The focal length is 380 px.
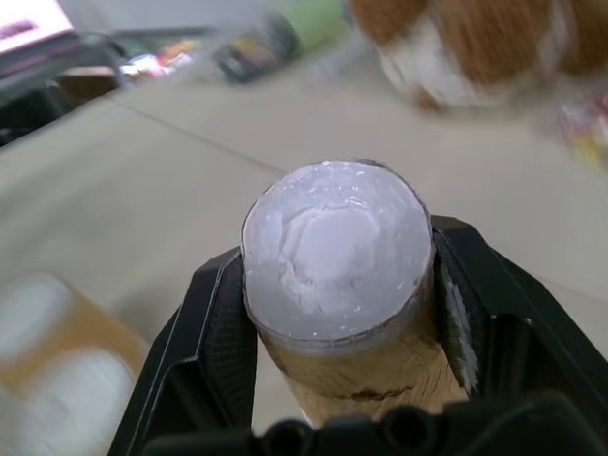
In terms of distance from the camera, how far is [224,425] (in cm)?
6.6

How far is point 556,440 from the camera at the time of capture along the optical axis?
0.050m

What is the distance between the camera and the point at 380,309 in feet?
0.235

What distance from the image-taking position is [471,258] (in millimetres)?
69

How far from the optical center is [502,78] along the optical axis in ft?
0.983

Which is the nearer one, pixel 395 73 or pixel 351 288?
pixel 351 288

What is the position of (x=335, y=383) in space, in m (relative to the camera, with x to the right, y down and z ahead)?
(0.007, 0.033, 0.080)

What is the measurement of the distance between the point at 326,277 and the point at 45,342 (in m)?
0.167

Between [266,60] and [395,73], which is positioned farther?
[266,60]

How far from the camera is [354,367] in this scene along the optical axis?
0.076 m

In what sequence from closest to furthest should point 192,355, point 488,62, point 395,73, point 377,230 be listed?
point 192,355, point 377,230, point 488,62, point 395,73

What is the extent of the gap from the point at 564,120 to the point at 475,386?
340 millimetres

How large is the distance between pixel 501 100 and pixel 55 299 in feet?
1.188

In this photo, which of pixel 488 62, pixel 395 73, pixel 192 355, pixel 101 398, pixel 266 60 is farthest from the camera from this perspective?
pixel 266 60

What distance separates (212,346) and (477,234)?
5.5 centimetres

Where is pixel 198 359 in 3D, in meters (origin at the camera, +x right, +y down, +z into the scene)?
(-0.017, 0.021, 0.061)

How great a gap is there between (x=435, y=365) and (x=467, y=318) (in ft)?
0.087

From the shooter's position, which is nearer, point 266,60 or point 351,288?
point 351,288

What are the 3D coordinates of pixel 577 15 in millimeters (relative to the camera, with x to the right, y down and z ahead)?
(197, -153, 274)

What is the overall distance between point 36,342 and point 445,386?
7.13 inches

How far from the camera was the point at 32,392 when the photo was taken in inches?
5.86

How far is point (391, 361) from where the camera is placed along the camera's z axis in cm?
7.7

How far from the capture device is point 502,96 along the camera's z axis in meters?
0.325
